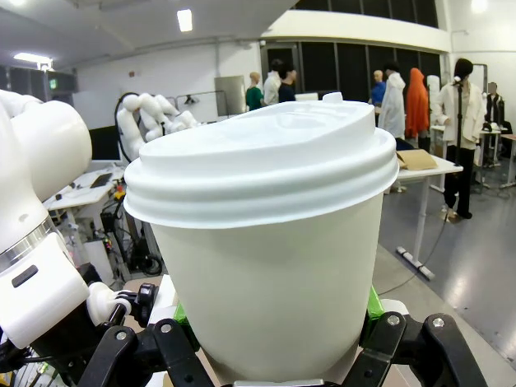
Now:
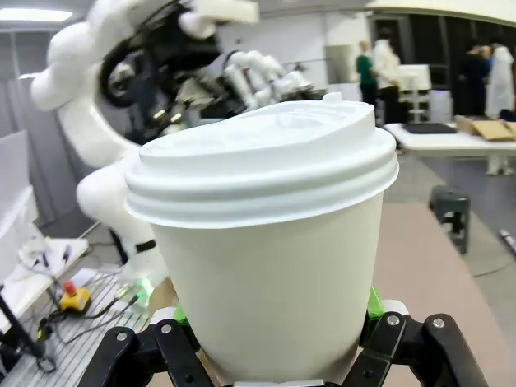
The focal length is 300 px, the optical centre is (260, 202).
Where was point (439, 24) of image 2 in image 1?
[334, 51]
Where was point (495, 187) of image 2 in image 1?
[389, 206]
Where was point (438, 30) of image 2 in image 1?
[333, 57]
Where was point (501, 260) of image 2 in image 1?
[401, 276]
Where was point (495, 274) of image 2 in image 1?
[398, 291]
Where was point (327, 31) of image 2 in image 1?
[219, 63]
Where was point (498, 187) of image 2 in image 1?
[392, 205]
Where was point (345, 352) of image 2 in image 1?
on the gripper
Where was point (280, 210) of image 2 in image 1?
moved
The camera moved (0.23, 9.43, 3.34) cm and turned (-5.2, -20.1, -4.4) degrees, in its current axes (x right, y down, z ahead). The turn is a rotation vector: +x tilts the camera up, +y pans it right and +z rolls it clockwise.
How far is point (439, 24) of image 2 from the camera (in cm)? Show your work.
In image 1: (334, 51)
Lens distortion: too large to triangulate
Depth ~ 443.7 cm
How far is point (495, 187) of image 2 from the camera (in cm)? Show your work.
In image 1: (389, 206)
Lens distortion: too large to triangulate
Depth ~ 240.8 cm
